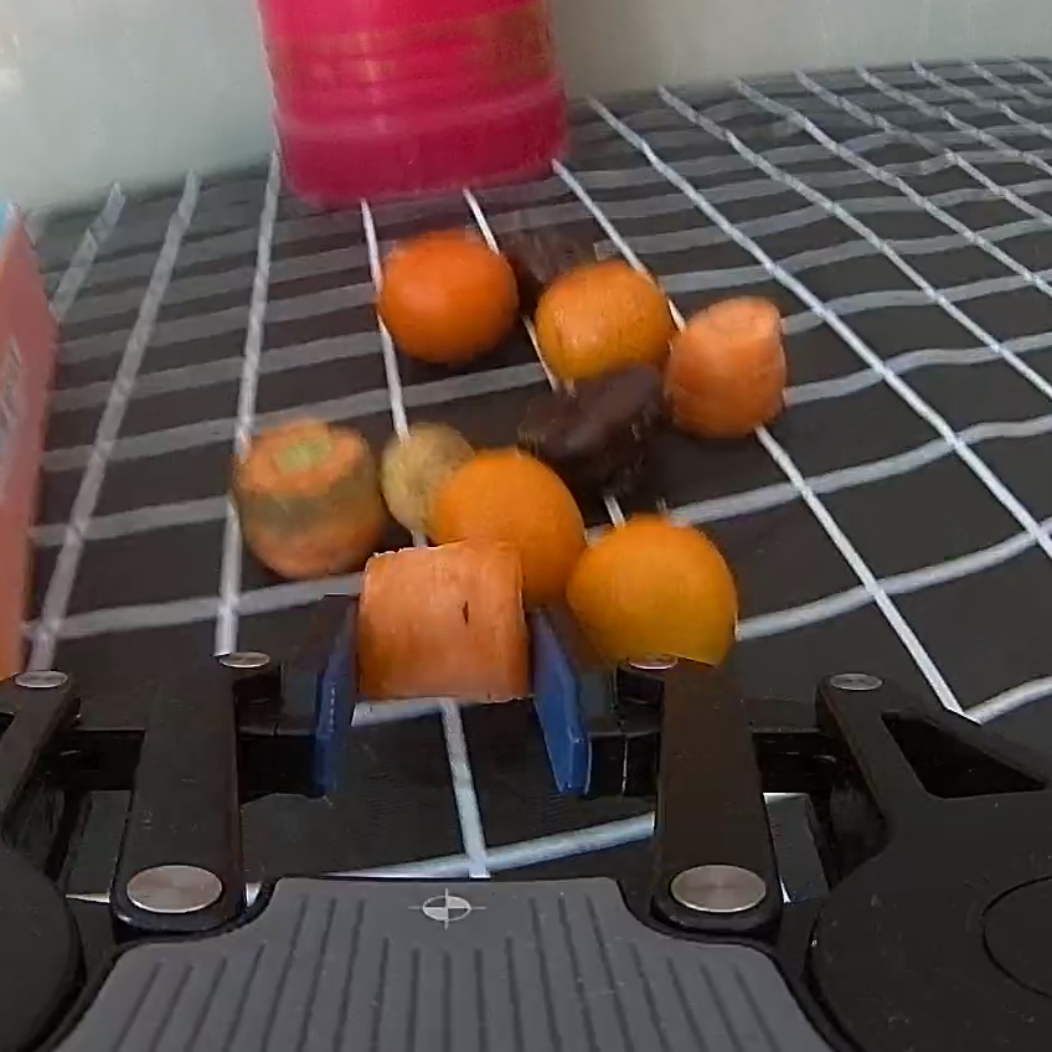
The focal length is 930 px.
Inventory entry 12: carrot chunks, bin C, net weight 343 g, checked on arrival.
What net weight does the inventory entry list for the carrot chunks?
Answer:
343 g
need width of the greenish carrot chunk seen at (309, 498)
(in cm) Return JSON.
Answer:
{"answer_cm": 3.4}
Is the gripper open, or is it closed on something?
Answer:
The gripper is closed around an orange chunk.
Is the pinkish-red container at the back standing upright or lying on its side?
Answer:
Standing upright
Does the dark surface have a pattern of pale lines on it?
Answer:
Yes, it does.
